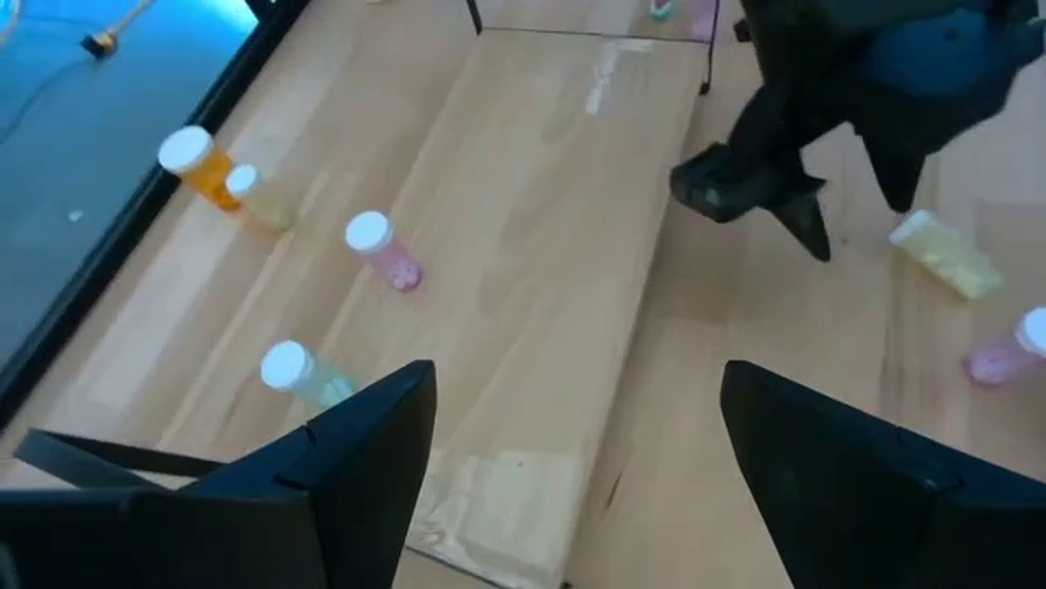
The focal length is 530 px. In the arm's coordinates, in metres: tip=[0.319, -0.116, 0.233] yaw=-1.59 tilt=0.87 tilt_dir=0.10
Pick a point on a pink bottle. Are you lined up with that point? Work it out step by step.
Pink bottle: at (1010, 357)
Where the gripper would land if lowered vertically: (599, 527)
Error right in the picture ≈ 0.227 m
Error up in the picture ≈ 0.075 m
Picture right, in the arm's axes = (cos(yaw), sin(yaw)) = (cos(-1.59), sin(-1.59)) = (-0.019, -1.000)
Picture up, in the arm's axes = (-sin(yaw), cos(yaw)) = (1.000, -0.019)
Move = error right × picture right + error up × picture up = 0.227 × (-0.019, -1.000) + 0.075 × (1.000, -0.019) = (0.071, -0.228) m
Goal = tip + move = (0.319, -0.116) + (0.071, -0.228) = (0.390, -0.344) m
Distance to move = √(0.071² + (-0.228)²) = 0.239 m
Lined up (within 0.02 m)? 0.239 ≥ 0.02, so no
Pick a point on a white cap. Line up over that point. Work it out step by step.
White cap: at (368, 231)
Where the gripper would land if lowered vertically: (599, 527)
Error right in the picture ≈ -0.125 m
Error up in the picture ≈ 0.152 m
Picture right, in the arm's axes = (cos(yaw), sin(yaw)) = (cos(-1.59), sin(-1.59)) = (-0.019, -1.000)
Picture up, in the arm's axes = (-sin(yaw), cos(yaw)) = (1.000, -0.019)
Move = error right × picture right + error up × picture up = -0.125 × (-0.019, -1.000) + 0.152 × (1.000, -0.019) = (0.154, 0.122) m
Goal = tip + move = (0.319, -0.116) + (0.154, 0.122) = (0.473, 0.006) m
Distance to move = √(0.154² + 0.122²) = 0.196 m
Lined up before moving (within 0.02 m)? 0.196 ≥ 0.02, so no
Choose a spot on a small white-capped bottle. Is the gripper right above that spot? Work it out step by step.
Small white-capped bottle: at (249, 188)
Where the gripper would land if lowered vertically: (599, 527)
Error right in the picture ≈ -0.260 m
Error up in the picture ≈ 0.244 m
Picture right, in the arm's axes = (cos(yaw), sin(yaw)) = (cos(-1.59), sin(-1.59)) = (-0.019, -1.000)
Picture up, in the arm's axes = (-sin(yaw), cos(yaw)) = (1.000, -0.019)
Move = error right × picture right + error up × picture up = -0.260 × (-0.019, -1.000) + 0.244 × (1.000, -0.019) = (0.249, 0.255) m
Goal = tip + move = (0.319, -0.116) + (0.249, 0.255) = (0.568, 0.139) m
Distance to move = √(0.249² + 0.255²) = 0.356 m
Lined up (within 0.02 m)? 0.356 ≥ 0.02, so no
